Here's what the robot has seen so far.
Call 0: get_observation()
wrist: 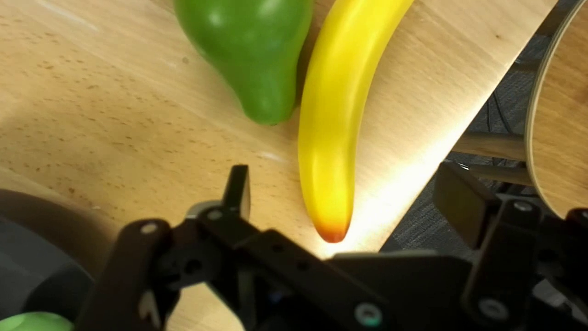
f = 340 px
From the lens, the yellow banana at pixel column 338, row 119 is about 183 millimeters away.
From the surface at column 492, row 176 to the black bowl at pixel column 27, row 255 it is 862 millimeters.
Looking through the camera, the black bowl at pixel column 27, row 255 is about 218 millimeters away.
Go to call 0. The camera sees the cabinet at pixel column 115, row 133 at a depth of 206 millimeters.
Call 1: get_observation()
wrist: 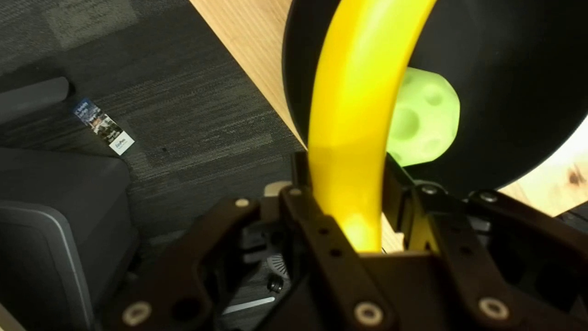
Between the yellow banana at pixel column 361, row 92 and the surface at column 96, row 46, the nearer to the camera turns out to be the yellow banana at pixel column 361, row 92.
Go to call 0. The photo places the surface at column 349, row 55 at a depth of 175 millimeters.
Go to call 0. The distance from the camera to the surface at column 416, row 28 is 206 millimeters.
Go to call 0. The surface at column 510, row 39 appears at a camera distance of 213 millimeters.
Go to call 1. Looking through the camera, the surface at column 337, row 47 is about 128 millimeters away.
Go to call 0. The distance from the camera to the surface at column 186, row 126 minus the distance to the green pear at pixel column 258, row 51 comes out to 52 millimeters.
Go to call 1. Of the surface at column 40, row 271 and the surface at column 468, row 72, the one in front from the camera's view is the surface at column 468, row 72.
